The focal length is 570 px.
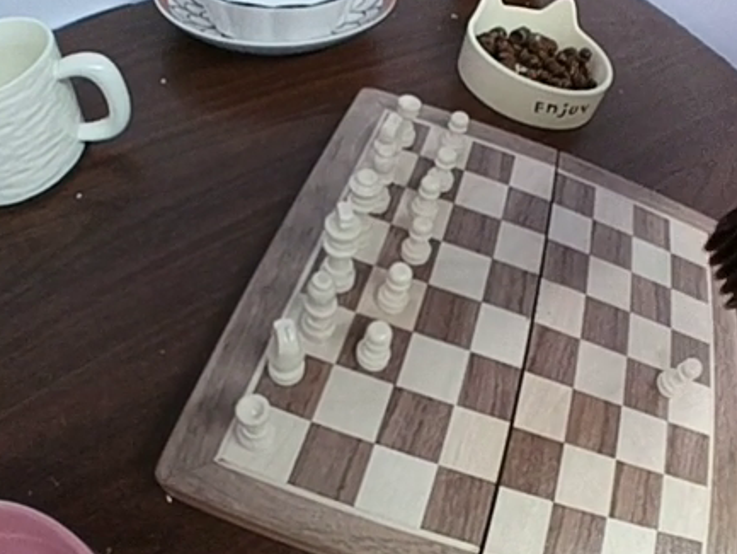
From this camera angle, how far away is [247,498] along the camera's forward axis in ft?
0.738

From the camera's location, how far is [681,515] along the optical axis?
0.242 m

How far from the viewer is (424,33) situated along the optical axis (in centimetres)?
48.5

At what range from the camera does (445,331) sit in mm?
283

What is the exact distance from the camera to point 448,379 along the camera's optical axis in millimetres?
269

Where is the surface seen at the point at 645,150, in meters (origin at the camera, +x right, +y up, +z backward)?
(0.234, 0.108, -0.438)

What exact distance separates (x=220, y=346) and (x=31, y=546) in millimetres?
131

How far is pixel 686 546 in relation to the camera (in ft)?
0.763

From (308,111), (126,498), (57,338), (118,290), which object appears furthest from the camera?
(308,111)

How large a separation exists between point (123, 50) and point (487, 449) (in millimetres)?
410

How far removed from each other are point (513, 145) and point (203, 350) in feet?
0.780

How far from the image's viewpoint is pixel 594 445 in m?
0.258

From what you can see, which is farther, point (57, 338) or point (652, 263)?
point (652, 263)

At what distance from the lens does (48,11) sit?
434 mm

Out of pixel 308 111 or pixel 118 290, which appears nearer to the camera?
pixel 118 290

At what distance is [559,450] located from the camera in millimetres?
255

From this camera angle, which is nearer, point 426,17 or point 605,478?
point 605,478

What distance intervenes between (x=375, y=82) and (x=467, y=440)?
290mm

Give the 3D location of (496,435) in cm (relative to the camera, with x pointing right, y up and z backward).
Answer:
(5.9, -7.3, -25.5)

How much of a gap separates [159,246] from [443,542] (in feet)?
0.731

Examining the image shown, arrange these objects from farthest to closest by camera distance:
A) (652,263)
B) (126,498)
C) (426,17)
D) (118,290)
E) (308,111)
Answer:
1. (426,17)
2. (308,111)
3. (652,263)
4. (118,290)
5. (126,498)

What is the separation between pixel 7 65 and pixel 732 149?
0.611 metres

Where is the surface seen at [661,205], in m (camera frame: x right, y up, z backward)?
(0.205, 0.051, -0.365)
